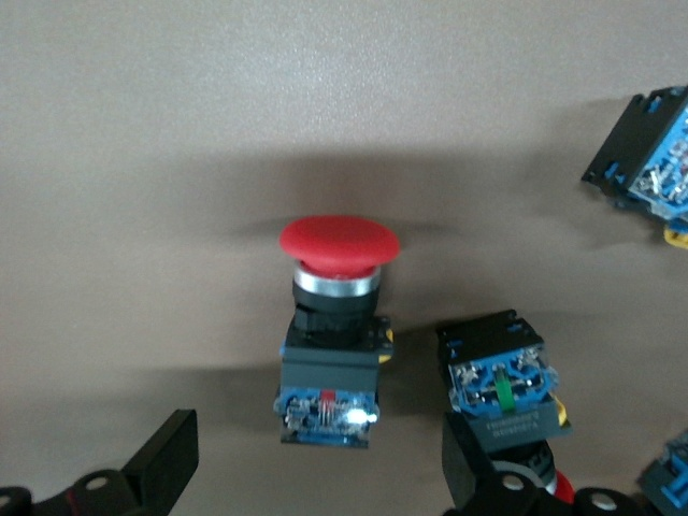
the spot at pixel (425, 202) range from camera (m): 0.151
dist the spot at pixel (254, 61) to the spot at pixel (120, 87) (m): 0.046
farther target (the spot at pixel (607, 290), the spot at pixel (492, 39)): spot at pixel (607, 290)
